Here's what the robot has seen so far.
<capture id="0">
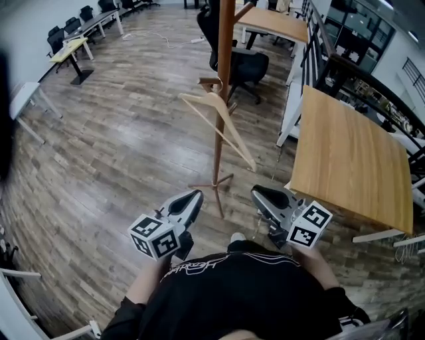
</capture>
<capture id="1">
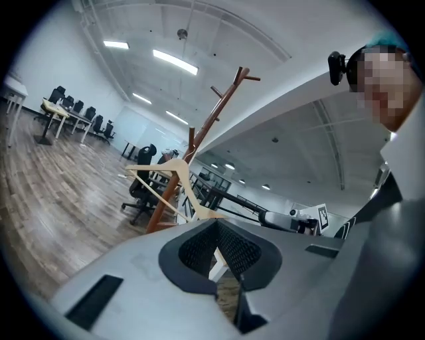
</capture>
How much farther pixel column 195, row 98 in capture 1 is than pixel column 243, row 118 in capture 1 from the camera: 200 centimeters.
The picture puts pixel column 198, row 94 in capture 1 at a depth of 323 centimeters.
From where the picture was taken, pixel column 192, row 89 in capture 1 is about 304 centimeters away.
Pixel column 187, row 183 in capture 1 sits 31 centimeters from the camera.
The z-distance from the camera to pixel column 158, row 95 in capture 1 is 412 centimeters.
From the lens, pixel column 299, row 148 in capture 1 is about 248 centimeters away.
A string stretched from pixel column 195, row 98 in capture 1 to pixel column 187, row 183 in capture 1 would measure 432 centimeters.
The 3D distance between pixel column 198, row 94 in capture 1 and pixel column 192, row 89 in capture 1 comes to 28 centimeters.
